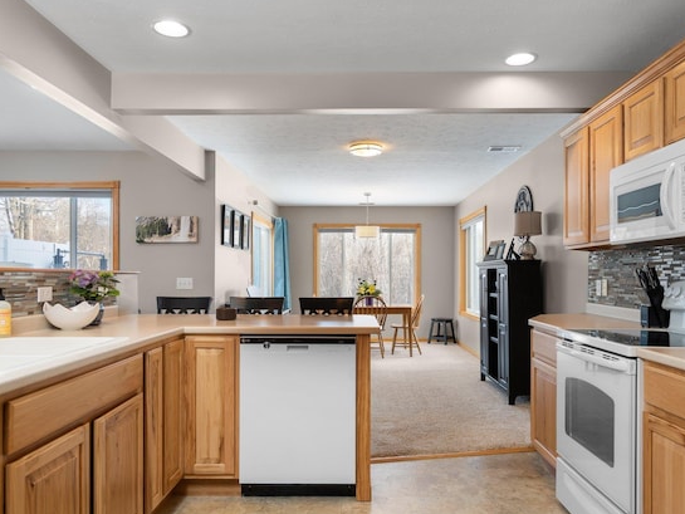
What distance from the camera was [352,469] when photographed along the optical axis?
8.29 ft

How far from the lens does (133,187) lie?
197 inches

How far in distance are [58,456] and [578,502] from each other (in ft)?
7.03

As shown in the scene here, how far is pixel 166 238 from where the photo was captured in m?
4.91

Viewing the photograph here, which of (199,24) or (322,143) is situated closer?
(199,24)

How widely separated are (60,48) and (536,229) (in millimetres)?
3753

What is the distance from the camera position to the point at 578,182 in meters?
3.07

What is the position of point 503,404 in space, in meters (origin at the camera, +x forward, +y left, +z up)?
(4.33, -1.43, -1.31)

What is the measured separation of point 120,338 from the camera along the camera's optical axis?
2.11 m

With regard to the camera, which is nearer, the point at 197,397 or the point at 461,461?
the point at 197,397

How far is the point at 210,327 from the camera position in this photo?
2603 mm

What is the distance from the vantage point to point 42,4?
89.4 inches

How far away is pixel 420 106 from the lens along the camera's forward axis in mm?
2992

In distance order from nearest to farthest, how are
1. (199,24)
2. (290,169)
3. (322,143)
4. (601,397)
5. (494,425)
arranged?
(601,397) < (199,24) < (494,425) < (322,143) < (290,169)

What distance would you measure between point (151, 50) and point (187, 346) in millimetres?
1630

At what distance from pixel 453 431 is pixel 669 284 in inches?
70.3

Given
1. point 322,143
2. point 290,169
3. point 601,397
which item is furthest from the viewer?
point 290,169

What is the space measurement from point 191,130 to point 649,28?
3.31 m

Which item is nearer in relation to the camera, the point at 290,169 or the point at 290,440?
the point at 290,440

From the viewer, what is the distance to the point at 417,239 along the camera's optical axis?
343 inches

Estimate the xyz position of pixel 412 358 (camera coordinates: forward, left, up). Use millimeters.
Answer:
(6741, -974, -1401)

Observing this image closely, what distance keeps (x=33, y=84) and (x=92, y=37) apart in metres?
0.38

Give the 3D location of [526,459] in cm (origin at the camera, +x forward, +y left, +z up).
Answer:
(309, -117, -128)
